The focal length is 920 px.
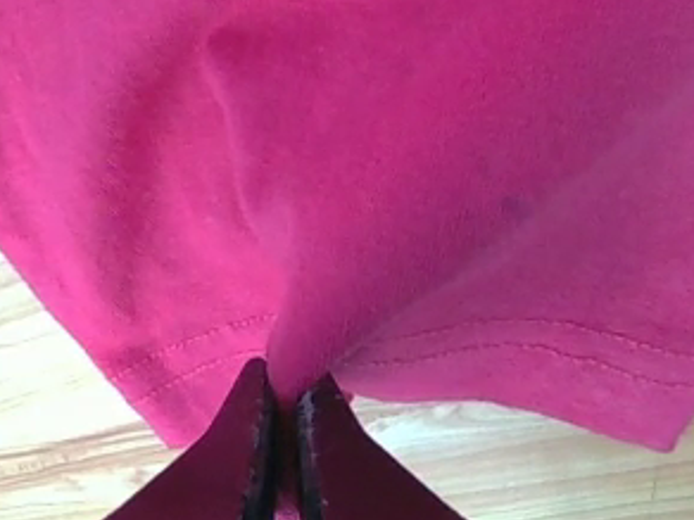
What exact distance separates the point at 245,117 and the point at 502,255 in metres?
0.047

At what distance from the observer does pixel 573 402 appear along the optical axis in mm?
167

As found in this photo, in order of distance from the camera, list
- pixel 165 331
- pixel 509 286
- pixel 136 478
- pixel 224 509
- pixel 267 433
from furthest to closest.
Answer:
pixel 136 478 → pixel 165 331 → pixel 509 286 → pixel 267 433 → pixel 224 509

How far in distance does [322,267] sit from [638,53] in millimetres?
55

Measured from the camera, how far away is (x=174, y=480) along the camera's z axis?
9.3 cm

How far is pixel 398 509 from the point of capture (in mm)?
86

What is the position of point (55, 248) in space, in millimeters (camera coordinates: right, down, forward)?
(-57, -2, 178)

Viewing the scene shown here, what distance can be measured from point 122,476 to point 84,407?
0.022 m

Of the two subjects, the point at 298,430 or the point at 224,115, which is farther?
the point at 224,115

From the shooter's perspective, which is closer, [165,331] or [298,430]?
[298,430]

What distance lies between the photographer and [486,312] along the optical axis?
0.505ft

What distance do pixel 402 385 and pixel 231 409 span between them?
5.6cm

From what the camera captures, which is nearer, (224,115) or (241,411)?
(241,411)

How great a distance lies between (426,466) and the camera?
0.634 feet

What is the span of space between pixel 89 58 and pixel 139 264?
41 millimetres

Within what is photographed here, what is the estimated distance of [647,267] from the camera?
0.149 meters

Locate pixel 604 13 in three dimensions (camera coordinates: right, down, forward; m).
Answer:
(0.035, -0.034, 0.128)

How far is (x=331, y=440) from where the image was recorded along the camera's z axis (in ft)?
0.346

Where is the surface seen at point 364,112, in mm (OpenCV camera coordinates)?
(3, -23, 143)

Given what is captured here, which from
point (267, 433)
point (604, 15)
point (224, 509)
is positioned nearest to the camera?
point (224, 509)

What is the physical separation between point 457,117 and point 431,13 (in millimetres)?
16

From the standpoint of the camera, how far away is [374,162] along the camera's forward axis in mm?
142

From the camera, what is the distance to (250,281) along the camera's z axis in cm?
17.2
